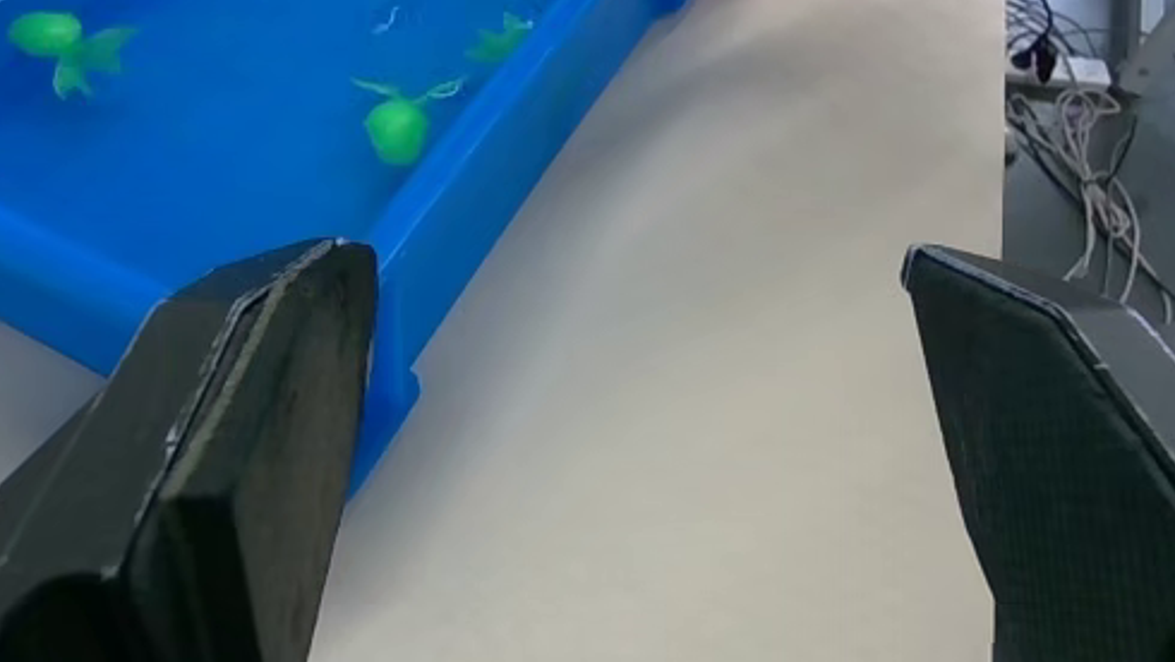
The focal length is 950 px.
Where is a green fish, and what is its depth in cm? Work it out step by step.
Pixel: (46, 34)
Edges: (56, 93), (74, 18)
Size in pixels = √((74 − 56)² + (93 − 18)²) = 77 px
True size ≈ 2.3 cm
Depth = focal length × true size / size in pixels = 950 × 2.3 / 77 = 28.4 cm
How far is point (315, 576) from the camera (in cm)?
7.4
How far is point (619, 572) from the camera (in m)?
0.210
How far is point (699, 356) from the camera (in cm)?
25.2
